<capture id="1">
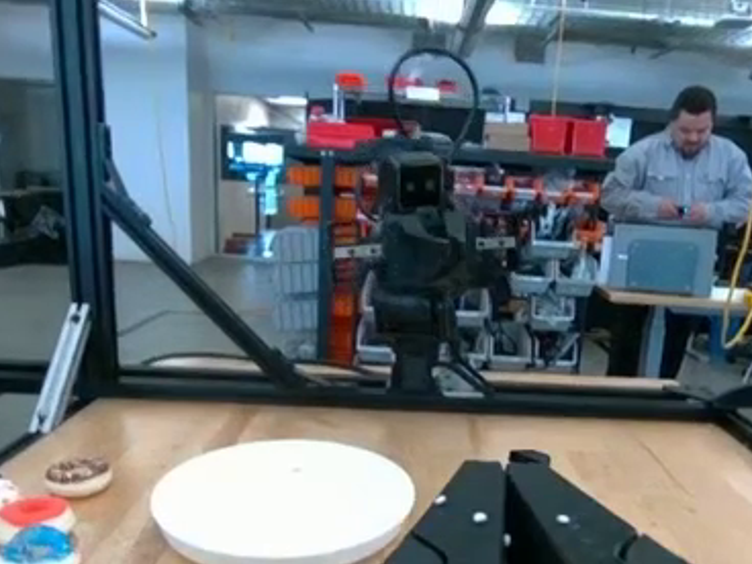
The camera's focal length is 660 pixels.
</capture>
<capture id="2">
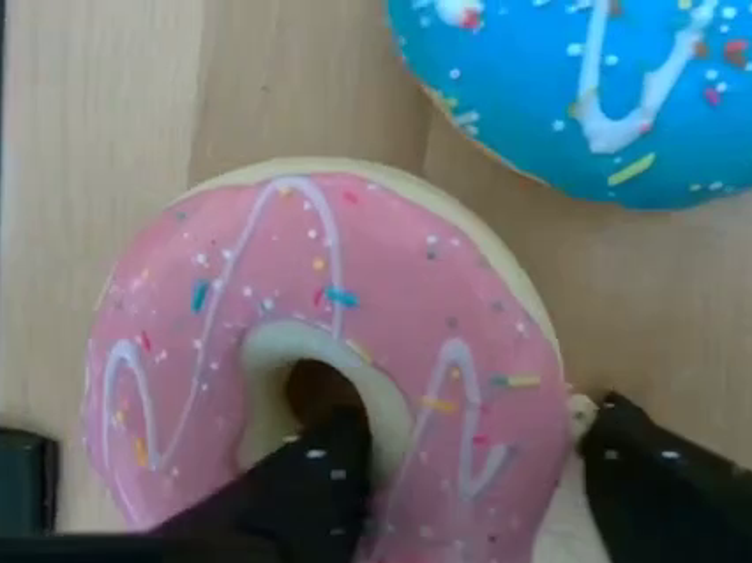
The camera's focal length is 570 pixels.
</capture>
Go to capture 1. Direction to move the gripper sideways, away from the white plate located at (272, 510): right.
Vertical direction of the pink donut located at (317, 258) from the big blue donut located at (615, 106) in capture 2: down
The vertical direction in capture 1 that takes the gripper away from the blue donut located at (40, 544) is up.
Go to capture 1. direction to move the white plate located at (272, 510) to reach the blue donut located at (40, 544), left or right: left
